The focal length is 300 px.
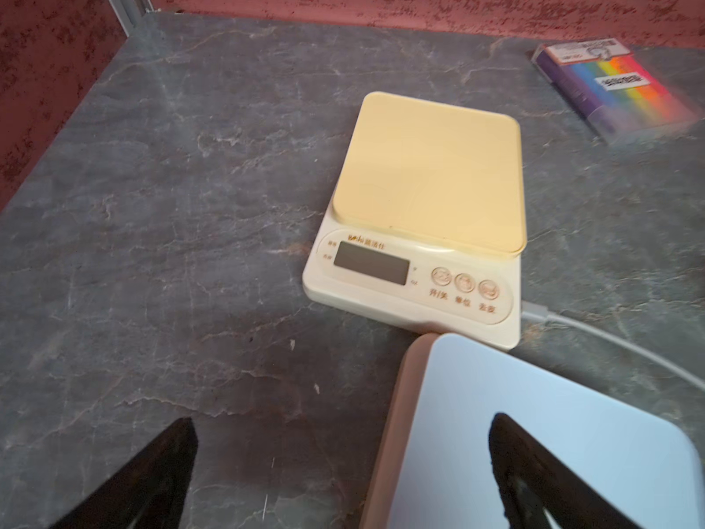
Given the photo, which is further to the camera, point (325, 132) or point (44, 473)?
point (325, 132)

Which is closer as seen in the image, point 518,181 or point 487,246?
point 487,246

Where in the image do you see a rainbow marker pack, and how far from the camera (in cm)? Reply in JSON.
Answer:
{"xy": [617, 91], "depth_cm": 29.7}

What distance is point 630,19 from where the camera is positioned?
375 millimetres

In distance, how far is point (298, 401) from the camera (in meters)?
0.173

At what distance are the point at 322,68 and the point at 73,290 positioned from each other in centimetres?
29.4

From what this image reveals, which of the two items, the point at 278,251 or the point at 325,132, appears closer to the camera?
the point at 278,251

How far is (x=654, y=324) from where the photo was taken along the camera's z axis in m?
0.208

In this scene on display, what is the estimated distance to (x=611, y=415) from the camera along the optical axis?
0.488 feet

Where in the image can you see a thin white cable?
(608, 338)

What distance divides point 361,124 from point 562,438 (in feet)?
0.712

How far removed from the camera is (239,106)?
285mm

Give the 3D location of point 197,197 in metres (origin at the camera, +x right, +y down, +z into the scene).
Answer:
(-0.125, -0.050, 0.233)

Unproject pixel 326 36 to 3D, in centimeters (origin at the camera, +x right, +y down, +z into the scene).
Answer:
(-3.1, -25.2, 34.8)

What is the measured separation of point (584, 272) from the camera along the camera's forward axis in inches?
8.78

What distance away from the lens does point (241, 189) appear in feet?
0.783

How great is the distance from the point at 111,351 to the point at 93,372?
0.013 metres

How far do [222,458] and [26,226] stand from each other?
0.221 meters

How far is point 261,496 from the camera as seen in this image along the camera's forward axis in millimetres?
151
